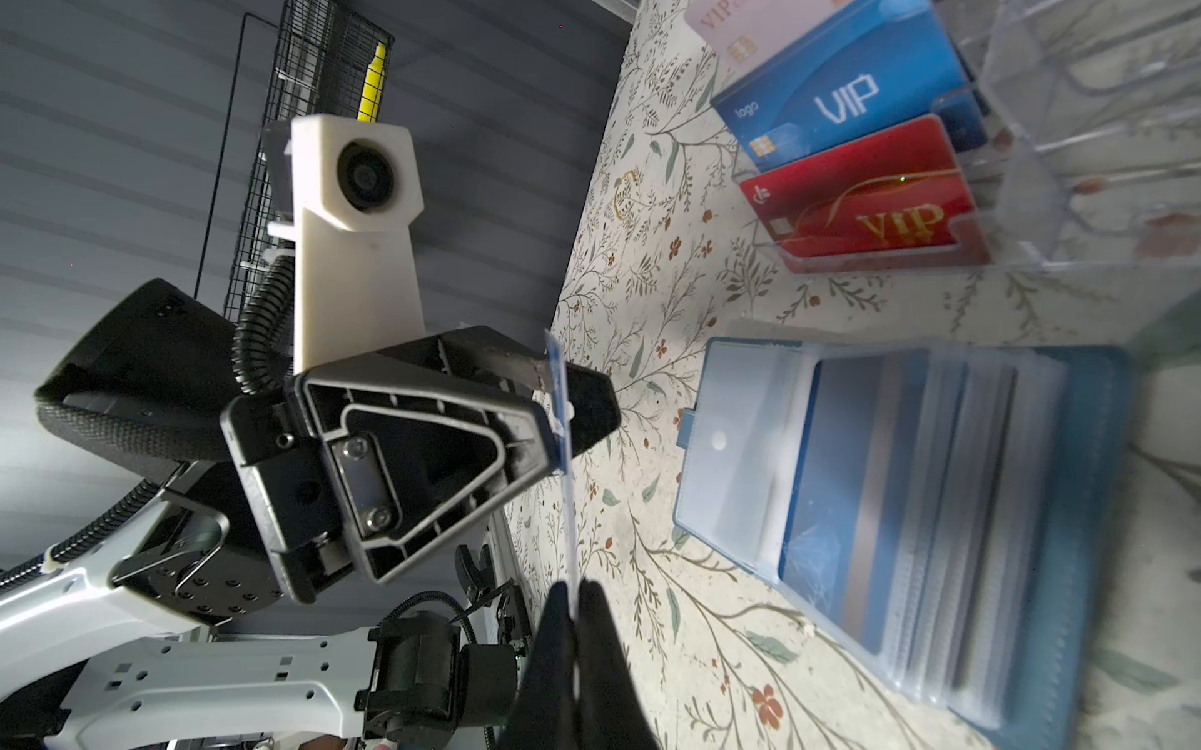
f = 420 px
Q: Estimate the red VIP card near (x=877, y=194)'s real width, not how big it looks in the image.
[A] 2.6 centimetres
[B] 1.5 centimetres
[C] 7.8 centimetres
[D] 4.5 centimetres
A: D
Q: How much does the red VIP card near (x=877, y=194) measure along its longest side?
[A] 14.6 centimetres
[B] 8.0 centimetres
[C] 4.4 centimetres
A: B
Q: Camera-to-red VIP card near (x=877, y=194) range?
[A] 8.9 centimetres
[B] 15.3 centimetres
A: B
